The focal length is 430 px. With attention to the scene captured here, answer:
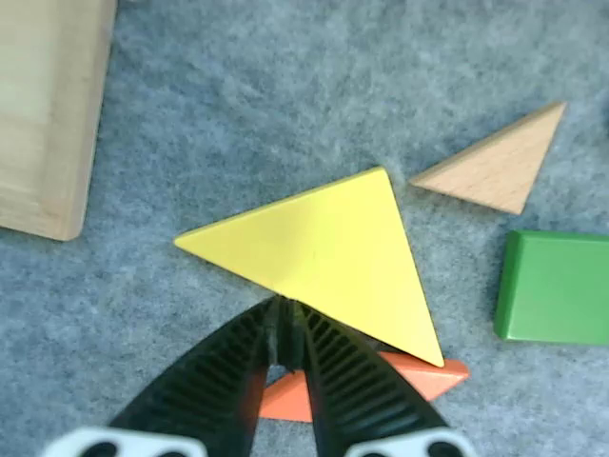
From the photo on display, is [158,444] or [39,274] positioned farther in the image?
[39,274]

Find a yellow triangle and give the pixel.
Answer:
(329, 253)

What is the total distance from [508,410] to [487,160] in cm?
9.2

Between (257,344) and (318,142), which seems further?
(318,142)

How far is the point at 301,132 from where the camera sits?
13.2 centimetres

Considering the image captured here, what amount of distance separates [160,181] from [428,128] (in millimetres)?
85

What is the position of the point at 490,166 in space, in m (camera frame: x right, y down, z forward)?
(0.050, -0.018, 0.125)

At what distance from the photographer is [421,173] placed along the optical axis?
13.4cm

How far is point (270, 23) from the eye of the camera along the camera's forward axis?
12.5 centimetres

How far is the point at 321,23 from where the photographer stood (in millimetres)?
125

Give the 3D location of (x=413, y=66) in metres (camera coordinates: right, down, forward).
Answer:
(0.029, -0.048, 0.128)

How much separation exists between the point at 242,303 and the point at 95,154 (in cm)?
6.6

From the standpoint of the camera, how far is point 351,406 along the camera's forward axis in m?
0.09

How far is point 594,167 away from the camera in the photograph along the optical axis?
0.441ft

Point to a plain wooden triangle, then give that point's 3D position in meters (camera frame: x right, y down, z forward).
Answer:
(496, 167), at (0.052, -0.018, 0.125)

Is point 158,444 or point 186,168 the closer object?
point 158,444

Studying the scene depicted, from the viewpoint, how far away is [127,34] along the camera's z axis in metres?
0.12

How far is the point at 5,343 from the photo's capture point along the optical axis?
0.15m

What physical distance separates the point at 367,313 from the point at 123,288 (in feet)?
0.27
